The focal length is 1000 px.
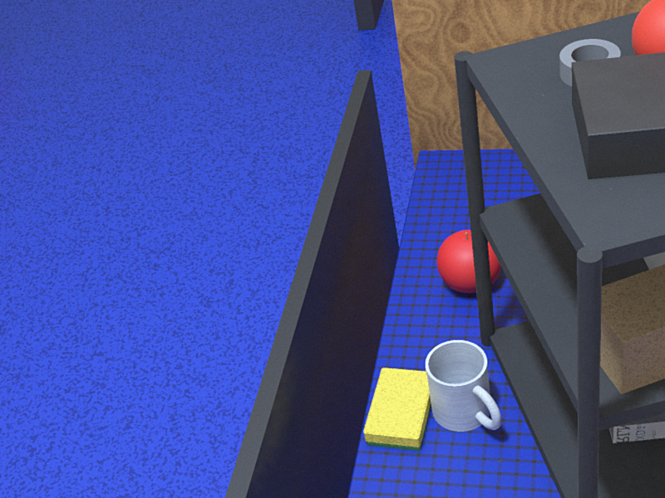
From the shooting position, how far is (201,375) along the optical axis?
2084 mm

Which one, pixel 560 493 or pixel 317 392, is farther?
pixel 317 392

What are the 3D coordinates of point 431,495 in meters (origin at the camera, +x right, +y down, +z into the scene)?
(0.103, 0.259, 1.049)

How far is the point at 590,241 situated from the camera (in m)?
0.72

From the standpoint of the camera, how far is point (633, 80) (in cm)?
79.2

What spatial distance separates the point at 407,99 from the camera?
1.45 meters

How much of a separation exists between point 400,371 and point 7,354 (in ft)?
4.42

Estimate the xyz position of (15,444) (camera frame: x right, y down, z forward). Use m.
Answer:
(-0.643, 0.397, 2.025)

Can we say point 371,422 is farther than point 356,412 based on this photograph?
No

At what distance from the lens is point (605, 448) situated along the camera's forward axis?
1.04 m

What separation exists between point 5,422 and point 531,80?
1548 millimetres

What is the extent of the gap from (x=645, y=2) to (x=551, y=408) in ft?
1.82

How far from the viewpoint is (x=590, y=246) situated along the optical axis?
719 millimetres

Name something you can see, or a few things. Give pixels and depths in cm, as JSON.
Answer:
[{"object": "sponge", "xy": [399, 410], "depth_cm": 111.0}, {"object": "mug", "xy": [464, 397], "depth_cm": 106.8}]

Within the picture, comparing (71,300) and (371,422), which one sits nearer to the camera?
(371,422)

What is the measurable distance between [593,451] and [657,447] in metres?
0.21

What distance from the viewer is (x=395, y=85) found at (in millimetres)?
2802

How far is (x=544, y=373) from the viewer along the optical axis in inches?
44.28
